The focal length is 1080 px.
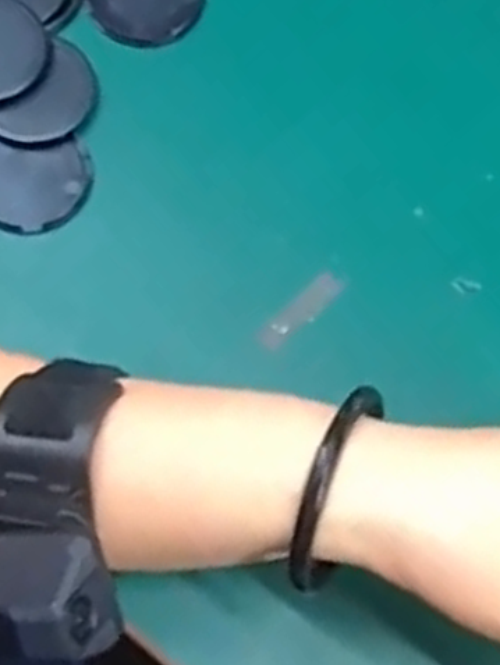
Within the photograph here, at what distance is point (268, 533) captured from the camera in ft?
0.99

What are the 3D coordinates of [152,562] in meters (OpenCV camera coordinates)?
(-0.029, 0.068, 0.317)

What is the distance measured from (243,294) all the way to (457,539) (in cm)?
17.7

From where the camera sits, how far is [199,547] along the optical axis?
0.30 metres

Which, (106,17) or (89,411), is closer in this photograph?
(89,411)

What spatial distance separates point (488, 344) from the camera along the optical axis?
43.4cm

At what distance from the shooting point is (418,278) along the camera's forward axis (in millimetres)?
441

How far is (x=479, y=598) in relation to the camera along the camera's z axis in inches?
11.03

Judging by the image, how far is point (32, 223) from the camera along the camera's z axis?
1.423ft

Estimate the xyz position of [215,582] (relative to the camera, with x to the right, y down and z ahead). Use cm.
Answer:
(-1.3, 8.9, 38.8)

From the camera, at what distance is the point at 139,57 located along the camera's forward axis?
0.46 m

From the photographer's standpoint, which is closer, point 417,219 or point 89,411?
point 89,411

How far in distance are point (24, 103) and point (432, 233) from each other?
6.92 inches

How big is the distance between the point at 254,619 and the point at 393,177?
0.618 feet

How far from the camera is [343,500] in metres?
0.29

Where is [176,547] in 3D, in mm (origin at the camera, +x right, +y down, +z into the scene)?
(-21, 61, 307)

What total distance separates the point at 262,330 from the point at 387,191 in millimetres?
81

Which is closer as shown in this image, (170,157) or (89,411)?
(89,411)

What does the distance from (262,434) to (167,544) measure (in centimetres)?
4.2

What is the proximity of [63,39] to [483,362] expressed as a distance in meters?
0.22

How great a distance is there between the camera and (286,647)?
15.27 inches
